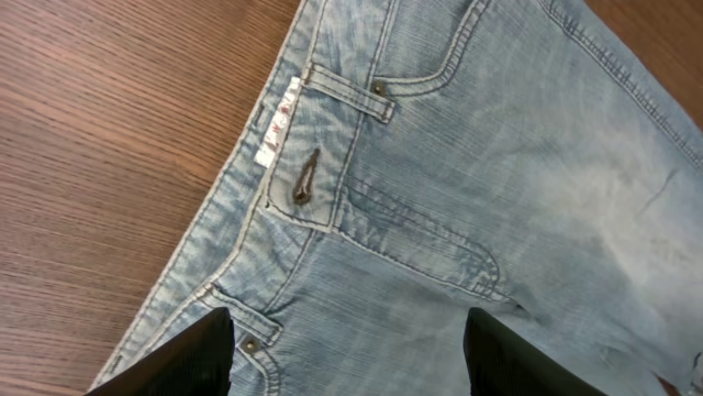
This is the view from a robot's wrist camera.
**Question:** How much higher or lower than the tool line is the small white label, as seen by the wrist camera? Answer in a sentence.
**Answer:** Relative to where the jaws point in the wrist view, the small white label is 2.3 cm up.

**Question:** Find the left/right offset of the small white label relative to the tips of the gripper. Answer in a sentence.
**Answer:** Compared with the fingertips, the small white label sits off to the side by 4.0 cm to the left.

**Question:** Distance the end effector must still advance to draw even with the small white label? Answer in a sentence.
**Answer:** To be level with the small white label, the gripper must still advance 12.4 cm.

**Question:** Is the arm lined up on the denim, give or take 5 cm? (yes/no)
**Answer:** no

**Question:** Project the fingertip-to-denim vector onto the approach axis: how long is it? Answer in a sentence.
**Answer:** The forward offset of the denim from the gripper's fingertips along the gripper's axis is 15.4 cm.

